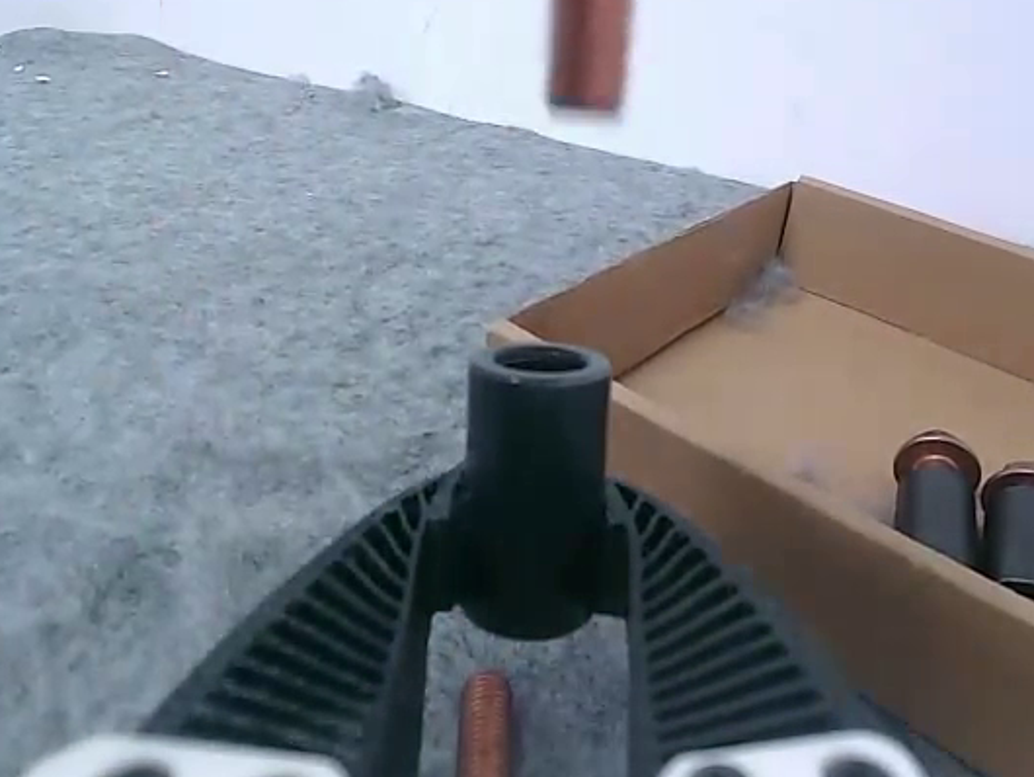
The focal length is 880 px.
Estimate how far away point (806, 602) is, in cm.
18.8
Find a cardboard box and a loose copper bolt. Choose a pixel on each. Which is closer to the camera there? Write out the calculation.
Cardboard box: pixel (830, 375), depth ~ 28.7 cm
Loose copper bolt: pixel (482, 721), depth ~ 16.7 cm
Compare the depths: 16.7 < 28.7
Closer: loose copper bolt
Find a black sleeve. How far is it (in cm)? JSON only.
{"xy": [537, 471], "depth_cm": 11.2}
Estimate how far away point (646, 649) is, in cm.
9.2
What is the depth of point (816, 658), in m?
0.09
